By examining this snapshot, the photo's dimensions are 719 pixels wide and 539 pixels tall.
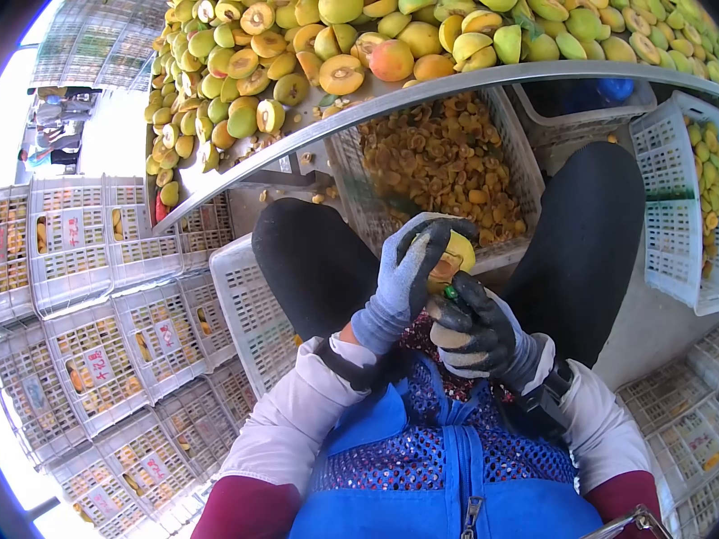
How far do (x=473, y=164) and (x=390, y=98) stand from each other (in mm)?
347

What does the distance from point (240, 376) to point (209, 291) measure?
1.175 feet

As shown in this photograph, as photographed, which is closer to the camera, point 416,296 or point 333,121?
point 416,296

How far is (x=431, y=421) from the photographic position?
229 mm

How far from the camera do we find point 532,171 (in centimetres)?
37.6

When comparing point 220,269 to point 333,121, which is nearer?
point 333,121

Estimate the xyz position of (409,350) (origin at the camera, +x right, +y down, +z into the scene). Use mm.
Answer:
(58, 96, 314)

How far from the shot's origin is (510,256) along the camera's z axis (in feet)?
1.37

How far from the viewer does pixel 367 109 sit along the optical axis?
300mm

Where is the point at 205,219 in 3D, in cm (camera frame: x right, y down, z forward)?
(-57.5, -18.4, 89.9)

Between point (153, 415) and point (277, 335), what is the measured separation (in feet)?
1.76

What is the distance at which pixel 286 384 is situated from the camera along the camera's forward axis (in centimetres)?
28.6

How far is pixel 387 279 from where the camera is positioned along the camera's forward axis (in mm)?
261

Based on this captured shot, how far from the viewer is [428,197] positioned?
65.3 cm

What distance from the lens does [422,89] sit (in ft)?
0.89

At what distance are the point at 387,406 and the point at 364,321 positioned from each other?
95mm

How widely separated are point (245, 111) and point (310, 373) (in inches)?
16.23

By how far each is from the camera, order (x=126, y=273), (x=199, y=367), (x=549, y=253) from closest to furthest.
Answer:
1. (x=549, y=253)
2. (x=126, y=273)
3. (x=199, y=367)

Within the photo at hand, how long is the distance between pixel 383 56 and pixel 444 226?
0.801 feet

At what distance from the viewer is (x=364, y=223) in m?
0.55

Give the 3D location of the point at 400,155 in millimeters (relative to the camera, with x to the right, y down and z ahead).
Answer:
(94, -272, 615)

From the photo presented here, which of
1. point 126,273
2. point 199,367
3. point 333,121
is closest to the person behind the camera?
point 333,121

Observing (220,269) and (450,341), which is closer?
(450,341)
